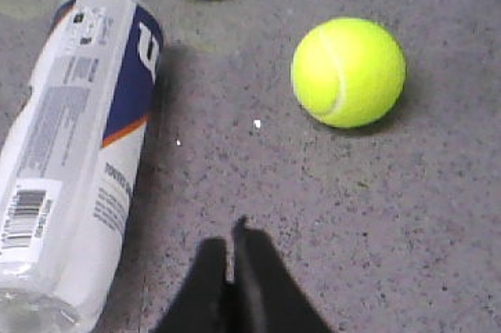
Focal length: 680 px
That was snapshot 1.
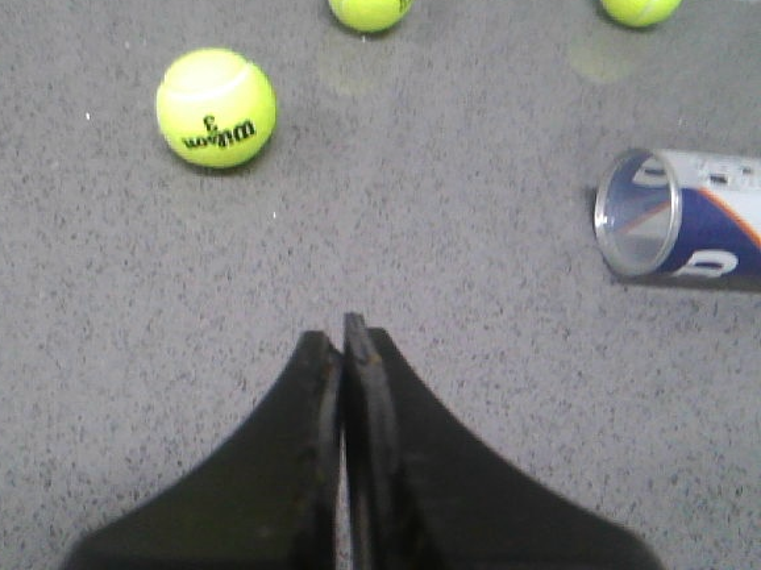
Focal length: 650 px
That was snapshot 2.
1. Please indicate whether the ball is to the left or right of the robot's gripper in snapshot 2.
Left
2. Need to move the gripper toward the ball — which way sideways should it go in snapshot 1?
Right
